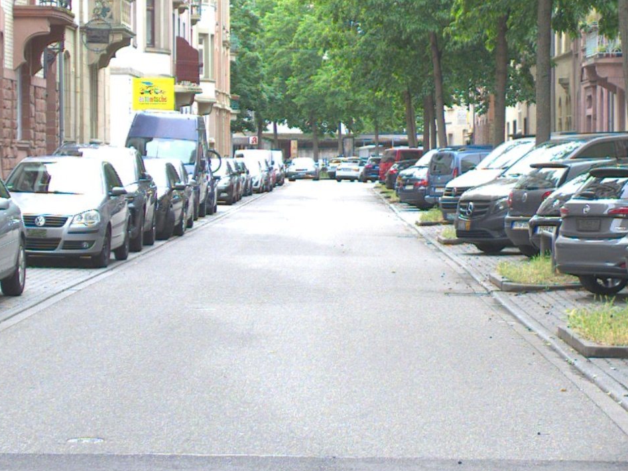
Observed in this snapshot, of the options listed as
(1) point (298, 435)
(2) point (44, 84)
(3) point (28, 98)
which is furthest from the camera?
(2) point (44, 84)

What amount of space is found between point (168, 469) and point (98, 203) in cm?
1929

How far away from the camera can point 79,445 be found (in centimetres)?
1186

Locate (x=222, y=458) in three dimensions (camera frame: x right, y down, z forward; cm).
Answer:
(-46, 111, 1140)

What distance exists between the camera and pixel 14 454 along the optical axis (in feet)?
37.7

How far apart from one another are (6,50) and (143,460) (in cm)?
2605

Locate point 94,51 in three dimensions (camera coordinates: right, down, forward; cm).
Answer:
(-542, -452, 5602)

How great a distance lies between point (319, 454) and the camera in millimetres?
11731

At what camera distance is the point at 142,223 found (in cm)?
3234

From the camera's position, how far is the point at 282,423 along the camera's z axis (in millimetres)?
13011

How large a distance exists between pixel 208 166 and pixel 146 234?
20974 mm

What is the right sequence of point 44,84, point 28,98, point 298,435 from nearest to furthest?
point 298,435 → point 28,98 → point 44,84

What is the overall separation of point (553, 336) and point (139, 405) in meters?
6.63

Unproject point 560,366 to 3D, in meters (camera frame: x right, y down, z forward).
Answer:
(1.81, 0.95, 16.66)

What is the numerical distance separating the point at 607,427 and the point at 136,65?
5920cm

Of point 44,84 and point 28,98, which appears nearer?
point 28,98

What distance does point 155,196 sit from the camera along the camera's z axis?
117 ft

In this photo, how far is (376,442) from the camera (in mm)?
12190

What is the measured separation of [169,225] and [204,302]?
15.4 m

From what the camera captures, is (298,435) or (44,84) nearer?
(298,435)

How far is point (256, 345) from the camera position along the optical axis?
1814 cm

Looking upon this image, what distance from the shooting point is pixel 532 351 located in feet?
59.3
